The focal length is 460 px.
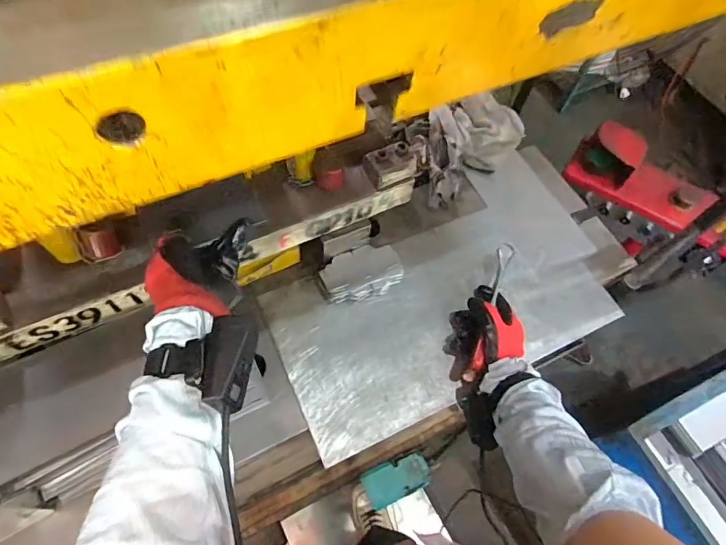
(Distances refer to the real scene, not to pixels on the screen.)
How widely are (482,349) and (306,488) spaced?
0.866m

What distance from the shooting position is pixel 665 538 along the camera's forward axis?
0.327m

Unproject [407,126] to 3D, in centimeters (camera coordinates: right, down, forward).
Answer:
(8.1, -26.6, 83.3)

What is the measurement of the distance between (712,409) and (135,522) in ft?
4.889

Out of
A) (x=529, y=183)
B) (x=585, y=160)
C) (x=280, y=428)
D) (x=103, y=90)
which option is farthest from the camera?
(x=585, y=160)

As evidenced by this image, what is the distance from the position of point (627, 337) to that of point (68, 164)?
194.5 cm

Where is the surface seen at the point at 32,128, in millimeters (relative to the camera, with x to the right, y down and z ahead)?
(-149, -65, 206)

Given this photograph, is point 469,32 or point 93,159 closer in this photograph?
point 93,159

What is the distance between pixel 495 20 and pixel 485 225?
0.513m

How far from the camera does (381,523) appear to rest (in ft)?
3.967

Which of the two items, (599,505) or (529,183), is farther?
(529,183)

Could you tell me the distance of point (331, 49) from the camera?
0.244 m

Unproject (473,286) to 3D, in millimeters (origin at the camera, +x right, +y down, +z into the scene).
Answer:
(171, 22, 712)

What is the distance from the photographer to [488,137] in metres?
0.841

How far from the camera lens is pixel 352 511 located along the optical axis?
1.270 m

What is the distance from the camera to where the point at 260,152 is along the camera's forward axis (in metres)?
0.283

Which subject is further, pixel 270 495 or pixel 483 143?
pixel 270 495

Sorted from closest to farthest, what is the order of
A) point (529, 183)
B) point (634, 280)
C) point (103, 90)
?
point (103, 90)
point (634, 280)
point (529, 183)

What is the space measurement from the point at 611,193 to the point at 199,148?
1.192 m

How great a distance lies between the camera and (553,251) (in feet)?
2.492

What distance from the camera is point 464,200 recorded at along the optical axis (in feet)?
2.598

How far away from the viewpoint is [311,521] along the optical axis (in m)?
1.277

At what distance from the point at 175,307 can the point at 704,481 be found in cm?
151.5
